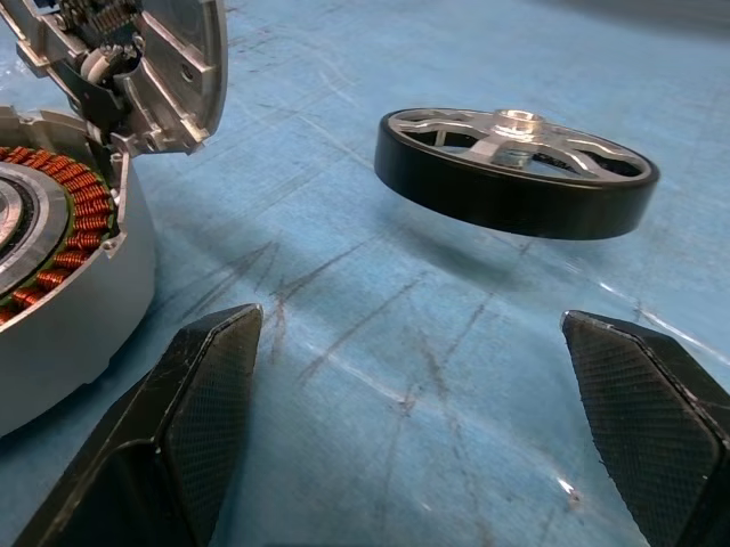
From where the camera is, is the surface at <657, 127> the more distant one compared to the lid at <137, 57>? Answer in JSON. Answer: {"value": true}
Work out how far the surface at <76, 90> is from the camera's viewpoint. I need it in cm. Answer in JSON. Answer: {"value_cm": 10.9}
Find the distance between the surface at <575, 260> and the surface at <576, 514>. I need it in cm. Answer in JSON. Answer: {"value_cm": 7.9}
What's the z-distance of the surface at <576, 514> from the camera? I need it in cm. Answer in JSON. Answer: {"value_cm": 9.1}
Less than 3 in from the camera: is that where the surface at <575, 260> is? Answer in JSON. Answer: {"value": false}
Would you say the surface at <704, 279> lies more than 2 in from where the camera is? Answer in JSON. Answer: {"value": true}
